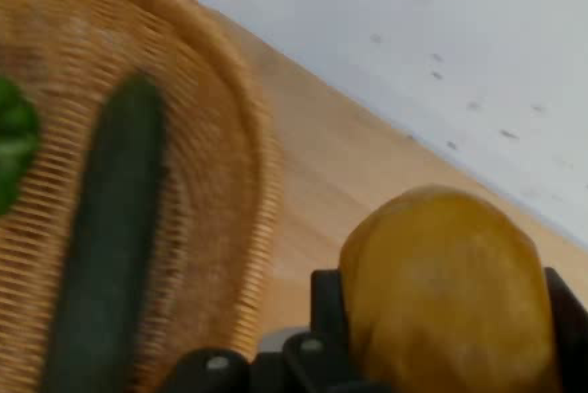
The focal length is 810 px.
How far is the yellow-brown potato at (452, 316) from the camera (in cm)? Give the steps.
Actual size ≈ 3.8 cm
Edges: (349, 329), (551, 304)
Apparent size = √((551 − 349)² + (329 − 304)²) = 204 px
Depth = focal length × actual size ÷ apparent size = 810 × 3.8 ÷ 204 = 15.1 cm
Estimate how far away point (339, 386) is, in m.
0.11
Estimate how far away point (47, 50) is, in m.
0.43
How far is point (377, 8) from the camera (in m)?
0.47
